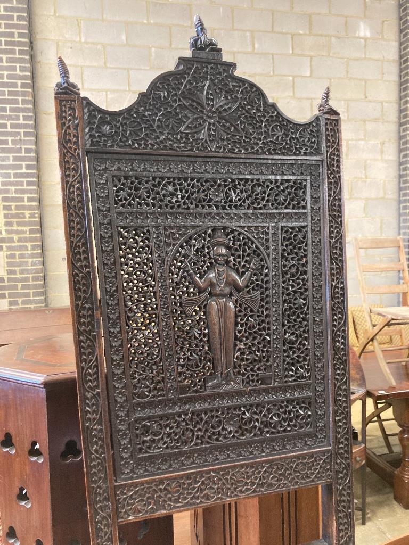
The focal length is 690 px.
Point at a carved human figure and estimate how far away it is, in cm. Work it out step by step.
Pixel: (221, 305)
Edges: (221, 230), (221, 383)
Size in pixels = 383 − 230 = 153 px
True size ≈ 34.0 cm
Distance = focal length × true size ÷ size in pixels = 690 × 34.0 ÷ 153 = 153.3 cm
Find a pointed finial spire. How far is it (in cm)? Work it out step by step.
Pixel: (203, 41)
Edges: (194, 18), (211, 58)
Size in pixels = √((211 − 194)² + (58 − 18)²) = 43 px
True size ≈ 9.4 cm
Distance = focal length × true size ÷ size in pixels = 690 × 9.4 ÷ 43 = 150.8 cm
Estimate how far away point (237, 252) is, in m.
1.544
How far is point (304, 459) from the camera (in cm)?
156.4
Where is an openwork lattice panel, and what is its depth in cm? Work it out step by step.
Pixel: (210, 308)
Edges: (203, 159), (219, 460)
Size in pixels = √((219 − 203)² + (460 − 159)²) = 301 px
True size ≈ 66.9 cm
Distance = focal length × true size ÷ size in pixels = 690 × 66.9 ÷ 301 = 153.4 cm
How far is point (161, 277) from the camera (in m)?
1.493
